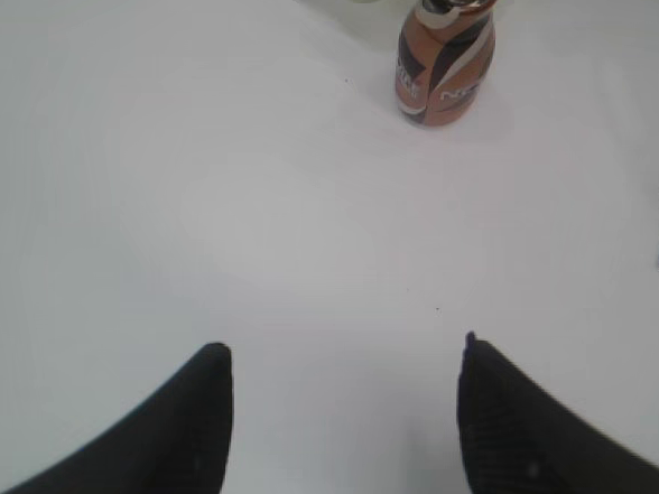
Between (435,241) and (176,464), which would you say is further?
(435,241)

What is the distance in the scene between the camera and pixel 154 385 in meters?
0.389

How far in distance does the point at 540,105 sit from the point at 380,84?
11.6 centimetres

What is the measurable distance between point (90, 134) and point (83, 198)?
4.9 centimetres

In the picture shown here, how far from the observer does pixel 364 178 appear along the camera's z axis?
0.396 meters

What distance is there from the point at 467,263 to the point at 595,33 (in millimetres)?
193

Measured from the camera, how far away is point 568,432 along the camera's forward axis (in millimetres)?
83

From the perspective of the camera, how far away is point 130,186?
0.409 metres

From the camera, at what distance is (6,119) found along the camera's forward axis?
42.3cm

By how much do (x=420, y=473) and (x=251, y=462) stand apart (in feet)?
0.371

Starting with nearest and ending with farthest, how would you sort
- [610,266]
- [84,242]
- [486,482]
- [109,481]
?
[109,481]
[486,482]
[610,266]
[84,242]

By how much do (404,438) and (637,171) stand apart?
243 millimetres

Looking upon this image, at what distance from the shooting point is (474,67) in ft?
1.033

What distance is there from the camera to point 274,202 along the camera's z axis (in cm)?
39.9

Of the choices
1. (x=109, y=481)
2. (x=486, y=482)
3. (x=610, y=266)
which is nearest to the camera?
(x=109, y=481)

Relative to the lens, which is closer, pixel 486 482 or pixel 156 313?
pixel 486 482

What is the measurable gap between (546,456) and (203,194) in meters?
0.356

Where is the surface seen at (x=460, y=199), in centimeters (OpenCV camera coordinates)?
(9.2, -3.3, 38.9)

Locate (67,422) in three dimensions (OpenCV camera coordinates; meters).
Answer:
(-0.181, 0.122, 0.390)

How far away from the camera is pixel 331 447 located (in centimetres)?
37.4

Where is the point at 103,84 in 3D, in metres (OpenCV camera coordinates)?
(-0.171, -0.123, 0.421)

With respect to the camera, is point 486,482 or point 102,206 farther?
point 102,206

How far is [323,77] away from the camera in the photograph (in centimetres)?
40.8
